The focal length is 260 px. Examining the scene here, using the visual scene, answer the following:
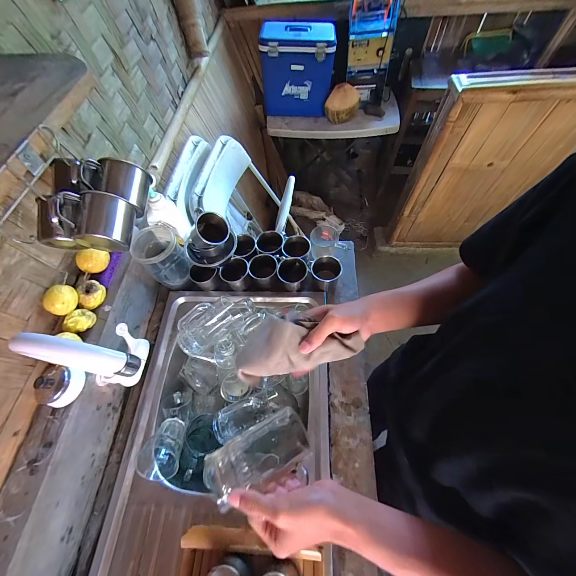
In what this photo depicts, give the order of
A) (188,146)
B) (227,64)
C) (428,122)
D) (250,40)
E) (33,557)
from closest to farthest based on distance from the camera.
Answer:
(33,557), (188,146), (227,64), (250,40), (428,122)

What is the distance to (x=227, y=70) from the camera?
1.36 metres

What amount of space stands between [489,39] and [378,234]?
1550mm

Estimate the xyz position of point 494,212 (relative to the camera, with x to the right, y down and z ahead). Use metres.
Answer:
(1.111, -0.407, 1.375)

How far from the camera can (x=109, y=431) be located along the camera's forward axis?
515 millimetres

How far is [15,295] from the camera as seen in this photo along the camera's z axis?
44.5 cm

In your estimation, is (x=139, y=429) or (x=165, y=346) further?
(x=165, y=346)

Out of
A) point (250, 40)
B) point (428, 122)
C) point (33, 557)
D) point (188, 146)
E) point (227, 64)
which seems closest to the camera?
point (33, 557)

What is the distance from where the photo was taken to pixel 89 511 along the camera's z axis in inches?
18.68

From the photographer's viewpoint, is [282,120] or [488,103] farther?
[282,120]

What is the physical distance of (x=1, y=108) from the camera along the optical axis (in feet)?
1.05

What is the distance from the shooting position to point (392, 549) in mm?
265

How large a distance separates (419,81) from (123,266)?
175.4 cm

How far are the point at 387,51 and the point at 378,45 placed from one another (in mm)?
61

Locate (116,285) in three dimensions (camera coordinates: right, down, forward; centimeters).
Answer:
(-37.3, -0.6, 55.6)

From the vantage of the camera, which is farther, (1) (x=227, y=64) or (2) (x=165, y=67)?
(1) (x=227, y=64)

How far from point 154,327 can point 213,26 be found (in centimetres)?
159.2

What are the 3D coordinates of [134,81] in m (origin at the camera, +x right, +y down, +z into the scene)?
(-0.451, -0.609, 0.752)

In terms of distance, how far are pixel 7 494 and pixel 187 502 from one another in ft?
0.89

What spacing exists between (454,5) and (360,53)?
62.1 cm

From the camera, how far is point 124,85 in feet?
2.35

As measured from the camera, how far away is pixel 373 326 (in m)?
0.39

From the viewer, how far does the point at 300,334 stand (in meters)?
0.36
